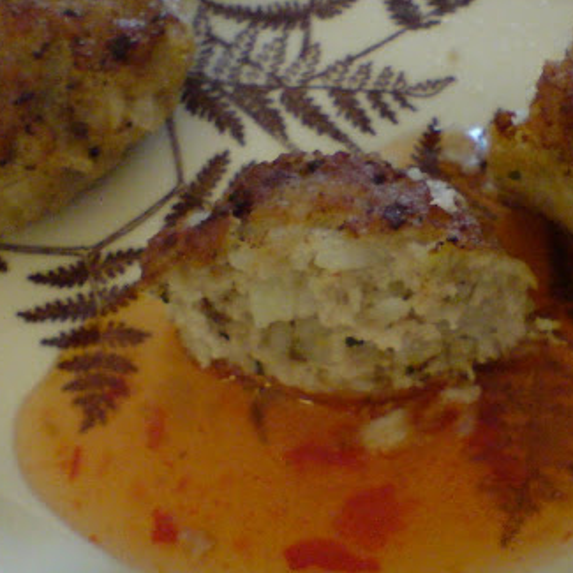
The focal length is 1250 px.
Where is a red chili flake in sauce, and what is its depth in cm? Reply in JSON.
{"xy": [328, 556], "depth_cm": 20.7}
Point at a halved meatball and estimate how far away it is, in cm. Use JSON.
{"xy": [341, 277], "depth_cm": 20.2}
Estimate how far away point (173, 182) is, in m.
0.242
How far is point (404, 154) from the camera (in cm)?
24.1
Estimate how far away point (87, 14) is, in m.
0.224
